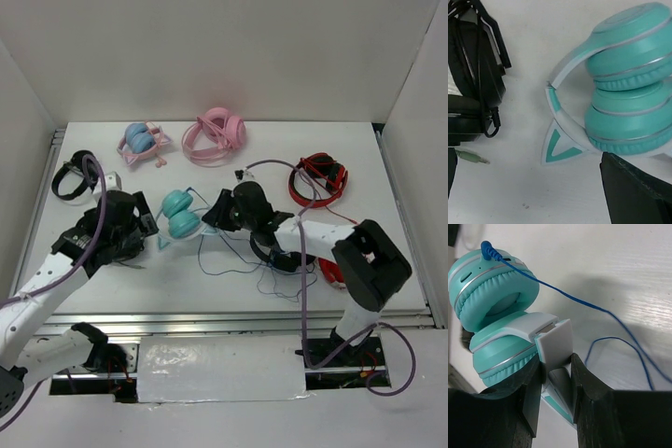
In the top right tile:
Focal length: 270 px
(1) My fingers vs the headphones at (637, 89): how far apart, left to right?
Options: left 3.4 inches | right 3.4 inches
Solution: right 3.4 inches
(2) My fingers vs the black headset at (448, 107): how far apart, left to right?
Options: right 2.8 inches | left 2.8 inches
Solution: left 2.8 inches
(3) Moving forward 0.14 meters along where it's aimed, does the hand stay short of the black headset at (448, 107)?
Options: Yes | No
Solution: No
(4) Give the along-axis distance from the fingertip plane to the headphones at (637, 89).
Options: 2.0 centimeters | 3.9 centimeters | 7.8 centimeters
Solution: 7.8 centimeters
